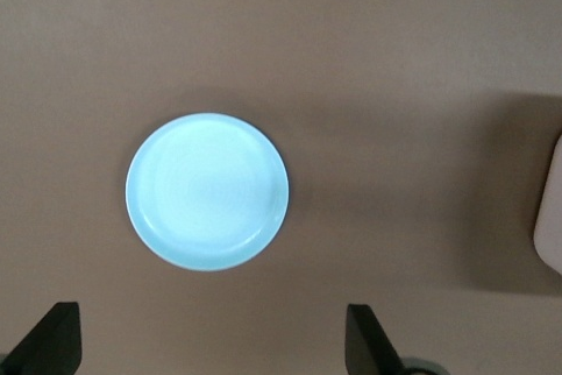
Distance from the claw tips to the blue plate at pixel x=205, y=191 is estimated at 14.4 inches.
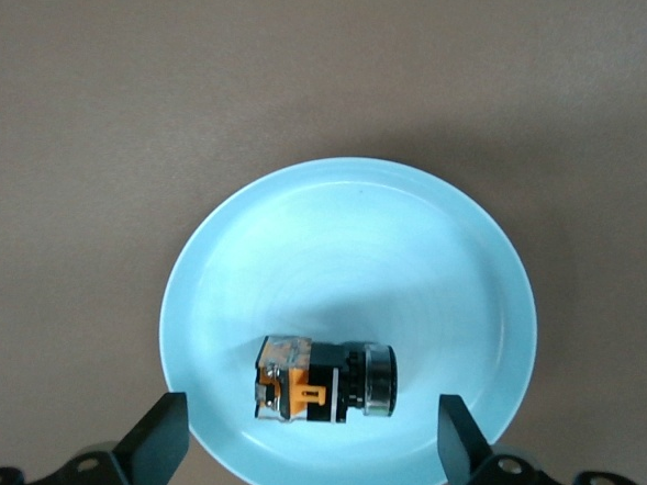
Distance from the claw tips to the pale blue plate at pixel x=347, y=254 is estimated at 3.3 inches.
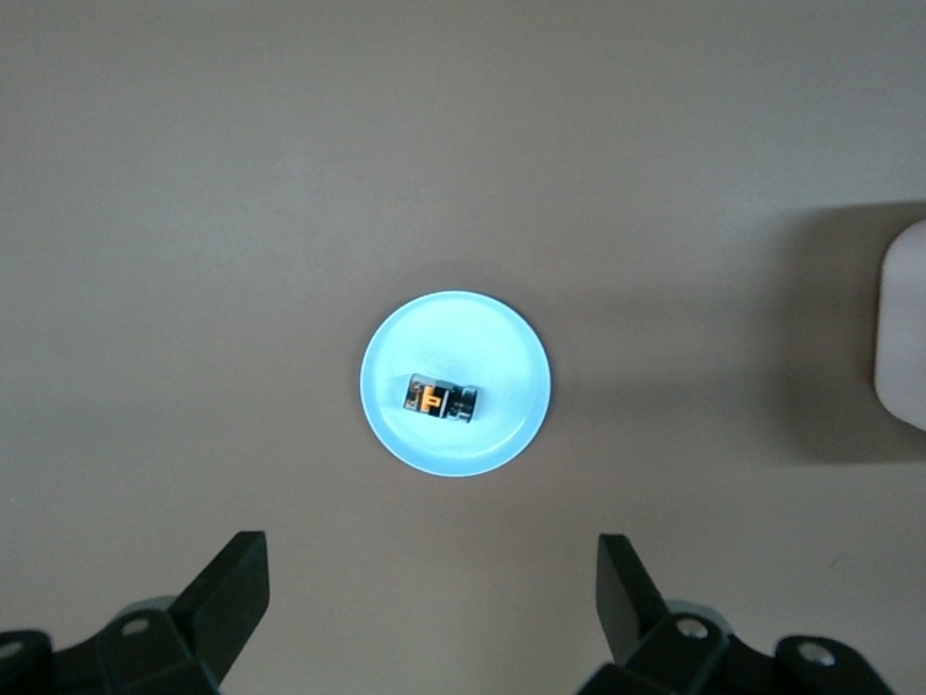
Distance from the claw tips to the switch at pixel x=437, y=397 is estimated at 14.5 inches.
